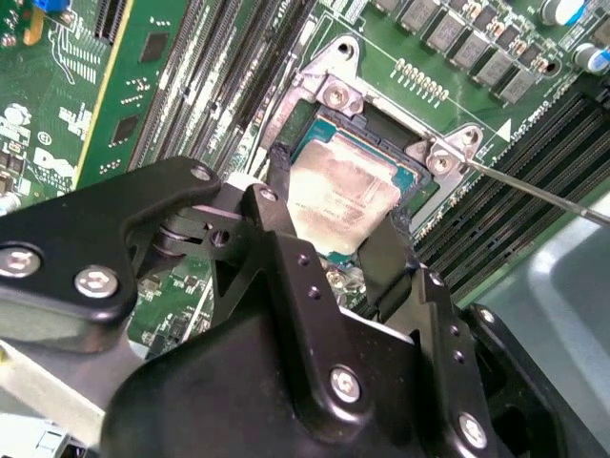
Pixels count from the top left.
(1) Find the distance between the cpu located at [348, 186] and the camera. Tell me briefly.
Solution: The distance from the camera to the cpu located at [348, 186] is 14.2 cm.
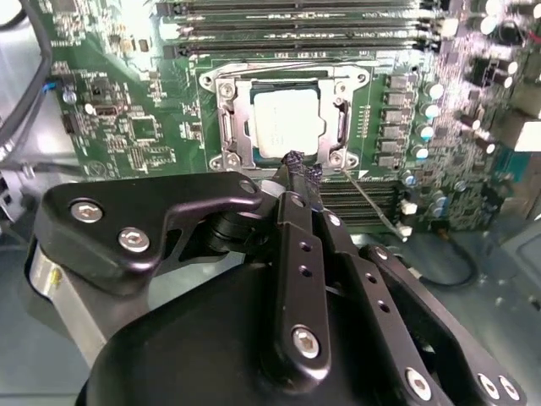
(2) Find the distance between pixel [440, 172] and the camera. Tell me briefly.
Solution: The distance from the camera to pixel [440, 172] is 23.7 cm.
